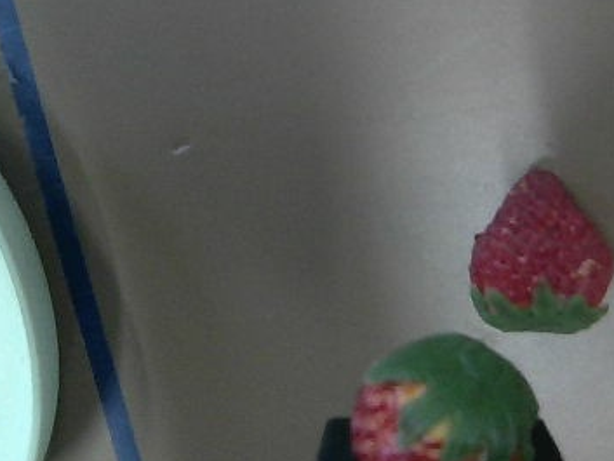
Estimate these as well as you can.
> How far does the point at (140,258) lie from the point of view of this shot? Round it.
Approx. 25cm.
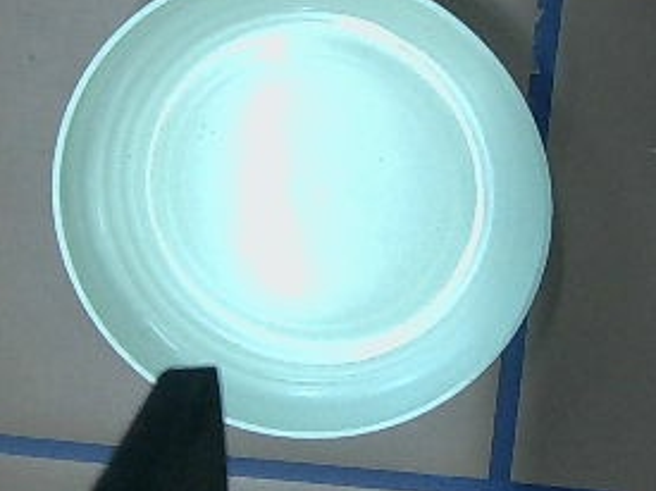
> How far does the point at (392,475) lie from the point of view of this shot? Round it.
Approx. 51cm.
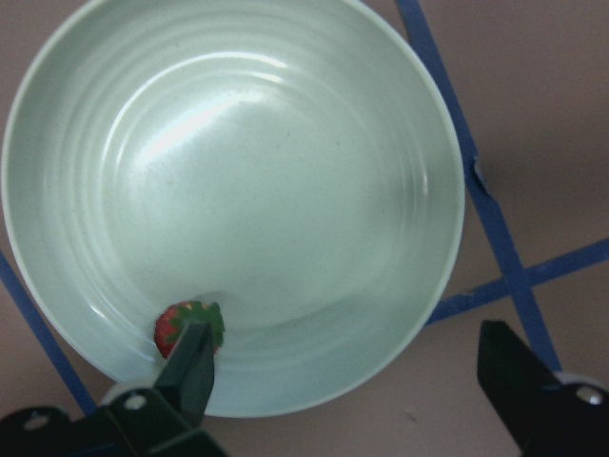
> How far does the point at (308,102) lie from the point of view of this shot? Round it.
Approx. 19cm.
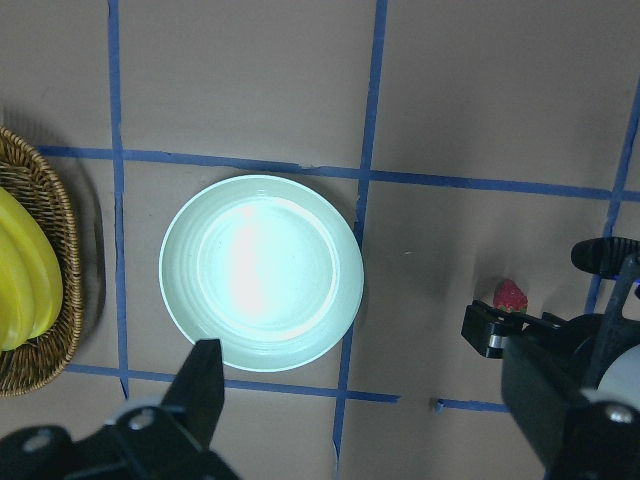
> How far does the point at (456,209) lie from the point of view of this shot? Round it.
Approx. 45cm.
